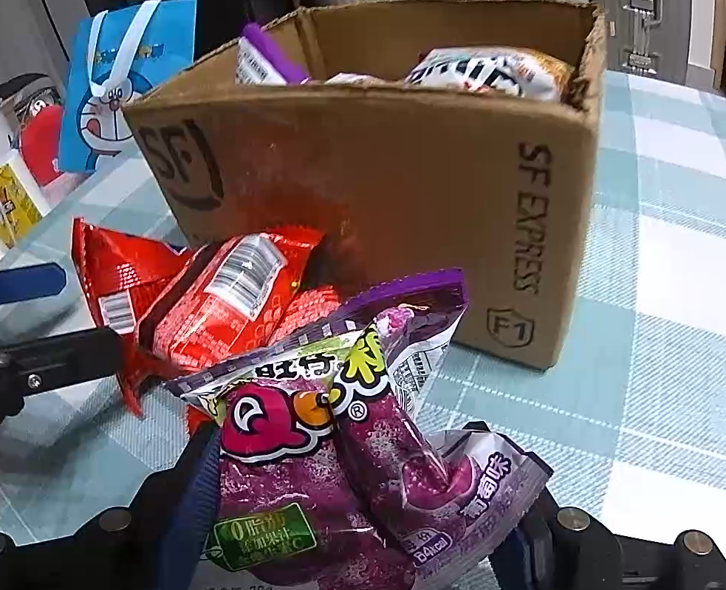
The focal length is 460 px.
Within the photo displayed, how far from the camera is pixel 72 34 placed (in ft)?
7.90

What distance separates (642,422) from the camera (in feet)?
0.50

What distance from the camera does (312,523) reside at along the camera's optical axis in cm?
9.0

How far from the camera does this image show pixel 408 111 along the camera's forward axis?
0.416ft

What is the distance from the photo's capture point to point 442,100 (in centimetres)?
11.9

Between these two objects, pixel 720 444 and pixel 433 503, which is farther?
pixel 720 444

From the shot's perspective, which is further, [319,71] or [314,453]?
[319,71]

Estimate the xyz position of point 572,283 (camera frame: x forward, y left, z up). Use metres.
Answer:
(0.144, -0.072, 0.005)

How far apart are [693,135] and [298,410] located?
1.312 ft

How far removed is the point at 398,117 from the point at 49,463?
0.771 feet

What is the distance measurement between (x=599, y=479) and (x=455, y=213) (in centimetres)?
11.1

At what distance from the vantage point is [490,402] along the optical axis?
17.6cm

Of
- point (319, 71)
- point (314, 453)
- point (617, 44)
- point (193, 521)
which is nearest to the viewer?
point (193, 521)

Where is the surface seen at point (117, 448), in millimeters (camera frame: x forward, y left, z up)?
(190, 120, -74)

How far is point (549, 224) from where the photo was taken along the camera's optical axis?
131 millimetres

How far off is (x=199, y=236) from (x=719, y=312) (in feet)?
0.95

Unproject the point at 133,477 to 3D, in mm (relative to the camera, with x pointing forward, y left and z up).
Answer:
(178, 106, -83)

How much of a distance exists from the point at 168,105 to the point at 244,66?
0.05 m

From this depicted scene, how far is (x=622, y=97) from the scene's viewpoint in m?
0.36

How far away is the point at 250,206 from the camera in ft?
0.66

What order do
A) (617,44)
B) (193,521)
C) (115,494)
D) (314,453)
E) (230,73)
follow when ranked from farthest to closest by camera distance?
(617,44) > (230,73) > (115,494) > (314,453) > (193,521)

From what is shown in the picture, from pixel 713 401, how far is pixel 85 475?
0.30 meters

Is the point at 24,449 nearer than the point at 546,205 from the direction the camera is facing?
No
